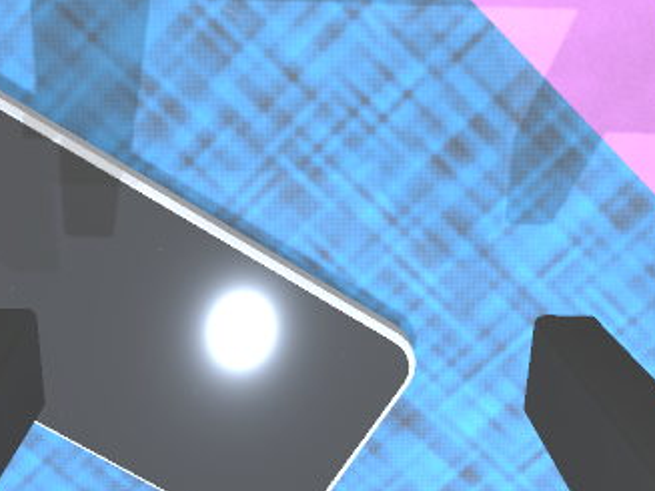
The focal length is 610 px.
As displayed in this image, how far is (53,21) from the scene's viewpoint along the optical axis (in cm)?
14.4

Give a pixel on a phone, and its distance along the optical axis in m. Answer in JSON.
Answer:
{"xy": [113, 295], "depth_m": 0.161}

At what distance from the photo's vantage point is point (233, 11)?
0.477ft

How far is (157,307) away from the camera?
0.163 meters

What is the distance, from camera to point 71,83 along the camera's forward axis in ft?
0.492

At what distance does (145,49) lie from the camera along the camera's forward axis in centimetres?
14.8

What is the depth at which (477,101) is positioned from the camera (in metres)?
0.156

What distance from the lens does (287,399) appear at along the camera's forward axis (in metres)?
0.174
